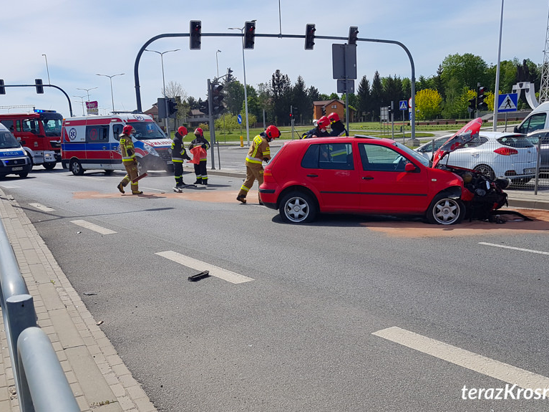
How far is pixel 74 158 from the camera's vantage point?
25.0 m

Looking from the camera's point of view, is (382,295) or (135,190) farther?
(135,190)

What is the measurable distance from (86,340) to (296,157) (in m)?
6.28

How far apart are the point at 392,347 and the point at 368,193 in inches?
219

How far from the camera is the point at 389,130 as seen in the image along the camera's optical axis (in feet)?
222

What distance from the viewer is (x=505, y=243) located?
7.82 m

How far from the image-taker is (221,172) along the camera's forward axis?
70.0 ft

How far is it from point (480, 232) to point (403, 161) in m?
1.86

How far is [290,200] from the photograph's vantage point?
10.1m

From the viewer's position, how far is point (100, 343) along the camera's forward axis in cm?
448

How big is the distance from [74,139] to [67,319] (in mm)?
21769

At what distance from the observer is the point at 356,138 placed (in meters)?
9.73

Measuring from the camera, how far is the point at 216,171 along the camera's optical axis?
21665 millimetres

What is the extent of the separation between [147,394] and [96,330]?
133cm

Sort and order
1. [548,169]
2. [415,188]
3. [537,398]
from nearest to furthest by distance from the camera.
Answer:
[537,398] → [415,188] → [548,169]

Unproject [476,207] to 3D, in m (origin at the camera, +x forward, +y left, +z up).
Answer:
(9.48, -3.74, -0.03)

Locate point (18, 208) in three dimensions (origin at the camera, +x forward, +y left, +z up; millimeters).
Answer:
(13377, 6606, -54)

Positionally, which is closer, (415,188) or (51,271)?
(51,271)

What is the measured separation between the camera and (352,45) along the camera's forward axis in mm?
15870

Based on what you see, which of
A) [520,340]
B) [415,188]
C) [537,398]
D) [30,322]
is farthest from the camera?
[415,188]

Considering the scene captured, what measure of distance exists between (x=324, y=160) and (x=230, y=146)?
45.7 metres

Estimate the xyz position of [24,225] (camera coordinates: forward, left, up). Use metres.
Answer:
(10.67, 5.14, -0.40)
